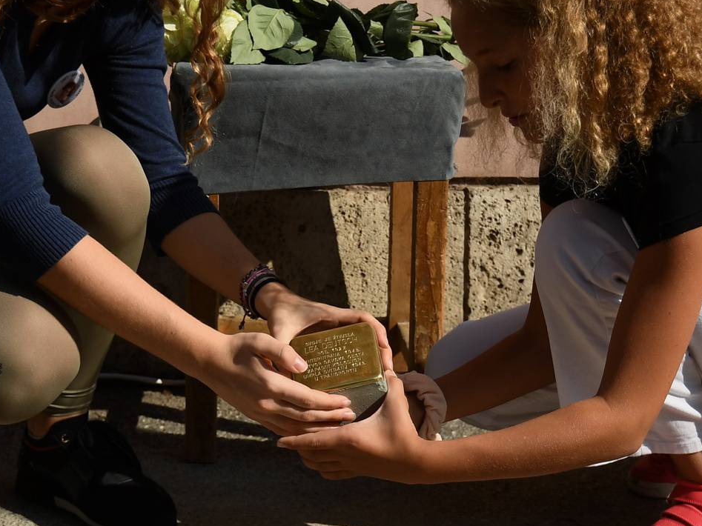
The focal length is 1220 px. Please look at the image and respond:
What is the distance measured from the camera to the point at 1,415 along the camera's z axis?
2.04 metres

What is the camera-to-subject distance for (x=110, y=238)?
2.19 metres

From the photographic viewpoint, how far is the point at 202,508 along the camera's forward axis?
246cm

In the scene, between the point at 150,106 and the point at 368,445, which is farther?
the point at 150,106

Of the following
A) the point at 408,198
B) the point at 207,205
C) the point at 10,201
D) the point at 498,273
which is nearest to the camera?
the point at 10,201

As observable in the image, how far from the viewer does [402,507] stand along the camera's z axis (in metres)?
2.47

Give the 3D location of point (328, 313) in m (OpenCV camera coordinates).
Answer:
(-0.04, 0.08, 2.09)

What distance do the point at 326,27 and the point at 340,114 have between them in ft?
0.93

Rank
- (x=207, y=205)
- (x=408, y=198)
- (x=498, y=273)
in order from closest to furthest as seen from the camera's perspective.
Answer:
(x=207, y=205)
(x=408, y=198)
(x=498, y=273)

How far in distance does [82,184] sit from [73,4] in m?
0.32

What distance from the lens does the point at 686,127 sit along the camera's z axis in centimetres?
197

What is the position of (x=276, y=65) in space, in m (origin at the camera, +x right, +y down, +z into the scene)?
(-0.17, -0.44, 2.69)

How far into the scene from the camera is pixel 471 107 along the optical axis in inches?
131

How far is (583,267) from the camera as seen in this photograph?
2.13 metres

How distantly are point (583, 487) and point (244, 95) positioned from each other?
109 cm

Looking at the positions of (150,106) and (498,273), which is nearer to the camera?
(150,106)

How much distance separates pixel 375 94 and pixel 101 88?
0.64 m

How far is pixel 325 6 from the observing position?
287 cm

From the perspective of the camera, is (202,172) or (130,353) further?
(130,353)

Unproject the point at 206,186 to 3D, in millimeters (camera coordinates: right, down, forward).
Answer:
(-321, -170, 2695)

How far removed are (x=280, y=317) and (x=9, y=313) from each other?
0.45 m

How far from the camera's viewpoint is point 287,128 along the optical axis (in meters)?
2.69

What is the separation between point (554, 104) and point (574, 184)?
27 centimetres
